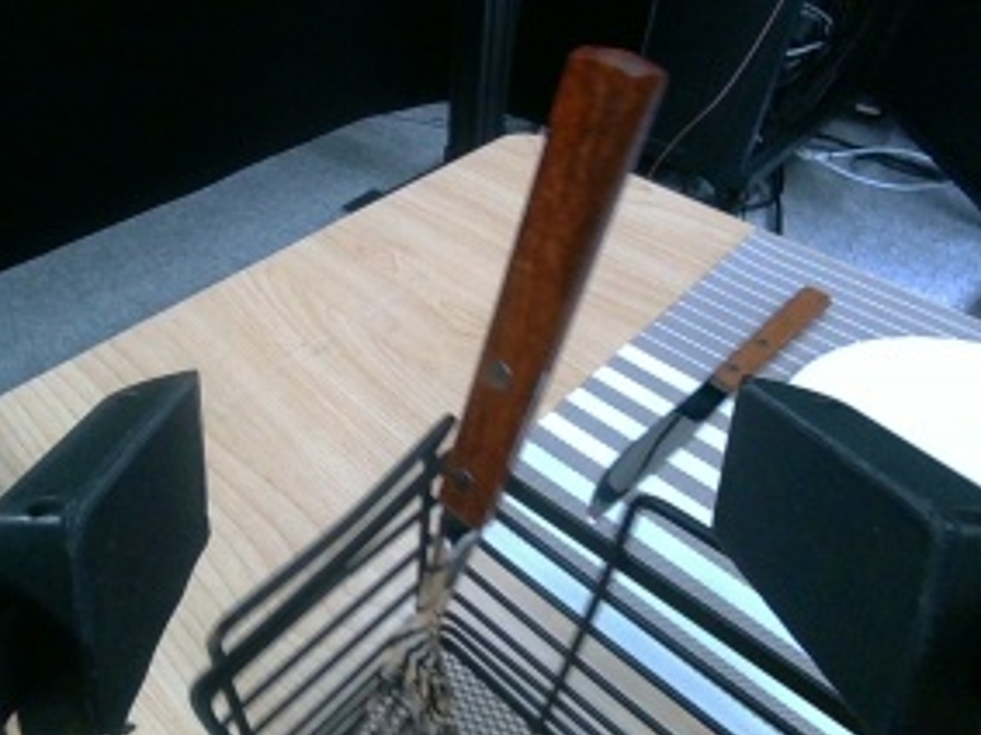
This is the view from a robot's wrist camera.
The estimate for the length of the reddish wooden utensil handle at 611,91 is 10 centimetres.
distance from the basket at 504,698 to the reddish wooden utensil handle at 611,91 is roughly 20 centimetres
